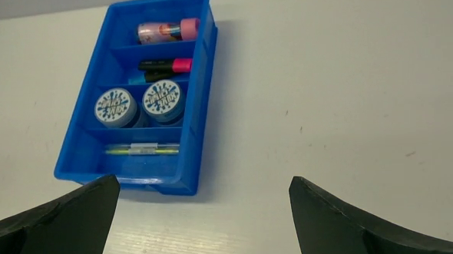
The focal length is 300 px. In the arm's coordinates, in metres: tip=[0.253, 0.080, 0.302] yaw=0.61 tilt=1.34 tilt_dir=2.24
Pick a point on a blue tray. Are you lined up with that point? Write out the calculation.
Blue tray: at (83, 162)
Where the gripper would land if lowered vertically: (266, 251)
Error right in the picture ≈ -0.275 m
Error up in the picture ≈ 0.136 m
Picture right, in the arm's axes = (cos(yaw), sin(yaw)) = (cos(0.61), sin(0.61)) = (0.820, 0.573)
Picture up, in the arm's axes = (-sin(yaw), cos(yaw)) = (-0.573, 0.820)
Move = error right * picture right + error up * picture up = -0.275 * (0.820, 0.573) + 0.136 * (-0.573, 0.820) = (-0.303, -0.046) m
Target = tip + move = (0.253, 0.080) + (-0.303, -0.046) = (-0.050, 0.034) m
Length of the move = sqrt((-0.303)^2 + (-0.046)^2) = 0.306 m
Lined up (within 0.02 m)? 0.306 >= 0.02, so no
